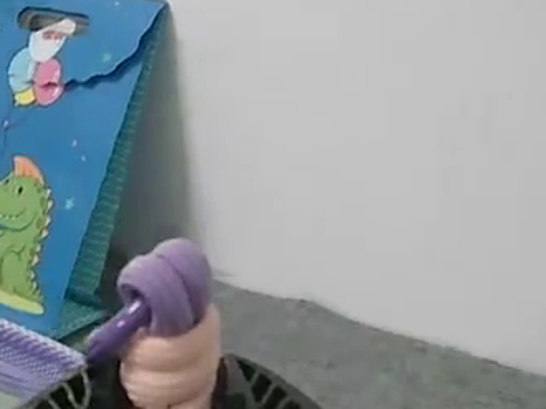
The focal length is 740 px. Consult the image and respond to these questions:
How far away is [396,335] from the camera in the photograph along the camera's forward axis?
1.678 feet

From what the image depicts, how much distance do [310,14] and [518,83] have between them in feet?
0.428

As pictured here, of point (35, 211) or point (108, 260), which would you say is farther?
point (108, 260)

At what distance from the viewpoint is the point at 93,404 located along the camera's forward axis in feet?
0.339

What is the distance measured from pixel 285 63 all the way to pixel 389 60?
71mm

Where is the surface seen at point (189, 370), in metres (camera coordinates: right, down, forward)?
(-0.012, 0.023, 0.104)

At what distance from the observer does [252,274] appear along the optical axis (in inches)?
22.42

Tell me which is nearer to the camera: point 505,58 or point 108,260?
point 505,58

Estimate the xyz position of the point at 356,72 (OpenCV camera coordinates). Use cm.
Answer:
(5.0, -8.0, 46.1)

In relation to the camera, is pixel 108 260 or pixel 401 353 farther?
pixel 108 260

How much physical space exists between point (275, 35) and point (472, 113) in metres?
0.134

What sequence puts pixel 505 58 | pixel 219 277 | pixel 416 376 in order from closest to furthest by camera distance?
1. pixel 505 58
2. pixel 416 376
3. pixel 219 277

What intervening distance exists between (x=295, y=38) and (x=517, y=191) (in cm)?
16.2

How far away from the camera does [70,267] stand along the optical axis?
19.89 inches

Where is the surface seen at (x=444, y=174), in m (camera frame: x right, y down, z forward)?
(0.102, -0.018, 0.455)

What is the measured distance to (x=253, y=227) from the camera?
0.551m

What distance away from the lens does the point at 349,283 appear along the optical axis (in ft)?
1.718

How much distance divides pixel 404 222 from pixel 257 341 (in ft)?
0.421

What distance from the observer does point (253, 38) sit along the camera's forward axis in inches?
19.31

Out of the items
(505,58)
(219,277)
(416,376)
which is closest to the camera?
(505,58)

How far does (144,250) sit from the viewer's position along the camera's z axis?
0.624 m

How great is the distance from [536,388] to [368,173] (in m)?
0.164

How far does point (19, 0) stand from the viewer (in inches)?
22.43
